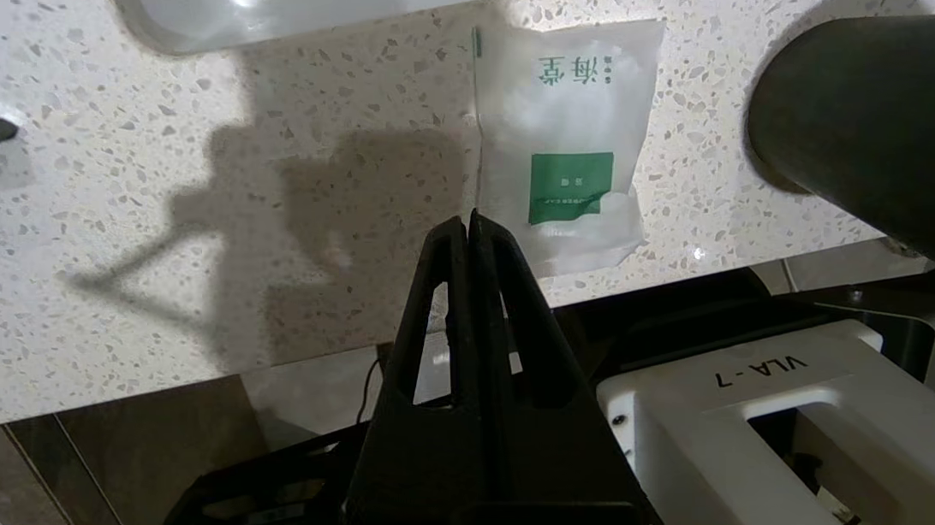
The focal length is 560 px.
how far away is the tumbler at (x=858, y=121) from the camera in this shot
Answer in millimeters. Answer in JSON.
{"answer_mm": 164}
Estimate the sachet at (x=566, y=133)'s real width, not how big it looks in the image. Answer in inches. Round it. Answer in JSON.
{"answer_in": 2}
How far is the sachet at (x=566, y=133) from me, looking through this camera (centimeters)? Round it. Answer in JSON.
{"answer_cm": 19}
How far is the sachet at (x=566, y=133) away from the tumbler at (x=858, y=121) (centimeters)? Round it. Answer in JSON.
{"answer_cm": 8}
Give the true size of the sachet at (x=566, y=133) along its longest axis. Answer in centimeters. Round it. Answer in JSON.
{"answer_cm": 9}
